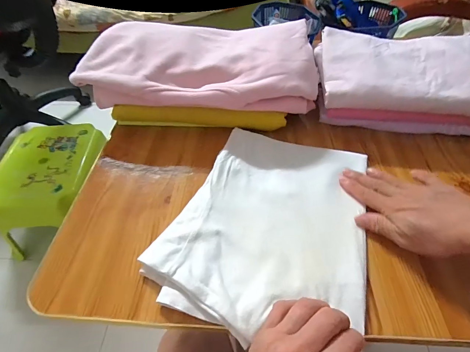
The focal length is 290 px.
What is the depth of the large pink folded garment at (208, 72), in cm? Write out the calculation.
Opposite edges: (69, 75), (319, 75)
Real size: about 38.9 cm
Size in the image = 319 - 69 = 250 px
Distance from the camera = focal length * real size / size in the image = 290 * 38.9 / 250 = 45.1 cm
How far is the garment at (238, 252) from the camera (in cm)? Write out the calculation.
Opposite edges: (137, 258), (366, 258)
Real size: about 26.2 cm
Size in the image = 366 - 137 = 229 px
Distance from the camera = focal length * real size / size in the image = 290 * 26.2 / 229 = 33.2 cm
